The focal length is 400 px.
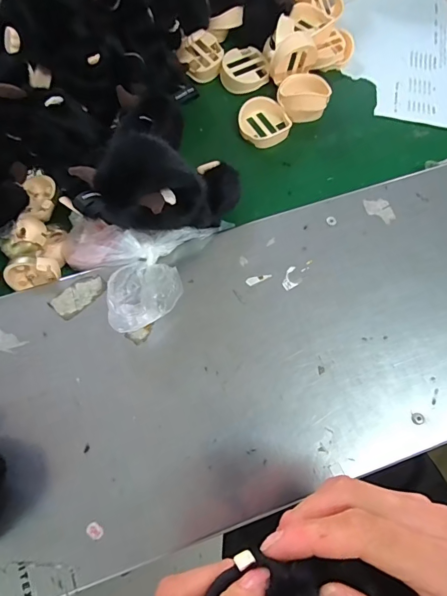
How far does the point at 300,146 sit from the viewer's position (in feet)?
1.473

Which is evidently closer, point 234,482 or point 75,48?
point 234,482

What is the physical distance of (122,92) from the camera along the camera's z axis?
372 millimetres

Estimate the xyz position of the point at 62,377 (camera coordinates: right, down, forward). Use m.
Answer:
(-0.133, 0.066, 0.332)

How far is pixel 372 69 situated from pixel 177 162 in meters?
0.330

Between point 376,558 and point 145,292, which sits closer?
point 376,558

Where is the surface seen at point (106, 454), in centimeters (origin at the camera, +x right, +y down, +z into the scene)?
(-9.1, 12.2, 31.2)

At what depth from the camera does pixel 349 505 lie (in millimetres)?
194

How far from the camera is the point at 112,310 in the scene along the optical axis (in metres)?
0.330

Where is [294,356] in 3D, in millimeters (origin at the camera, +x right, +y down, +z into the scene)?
(60, 50, 340)

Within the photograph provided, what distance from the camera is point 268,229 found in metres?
0.382

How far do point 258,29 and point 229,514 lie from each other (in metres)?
0.515

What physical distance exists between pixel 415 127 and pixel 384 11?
0.608 feet

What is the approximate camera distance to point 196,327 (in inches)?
13.64

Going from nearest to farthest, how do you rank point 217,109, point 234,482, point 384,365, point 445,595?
point 445,595 → point 234,482 → point 384,365 → point 217,109

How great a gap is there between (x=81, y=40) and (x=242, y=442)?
0.388m

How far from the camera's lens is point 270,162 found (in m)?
0.441

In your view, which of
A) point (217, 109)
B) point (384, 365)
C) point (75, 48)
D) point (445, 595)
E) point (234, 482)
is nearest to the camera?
point (445, 595)

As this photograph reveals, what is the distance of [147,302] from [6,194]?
17.8cm

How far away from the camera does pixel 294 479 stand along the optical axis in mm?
306

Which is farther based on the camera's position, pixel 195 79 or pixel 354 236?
pixel 195 79

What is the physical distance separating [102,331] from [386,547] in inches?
10.16

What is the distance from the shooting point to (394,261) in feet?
1.229
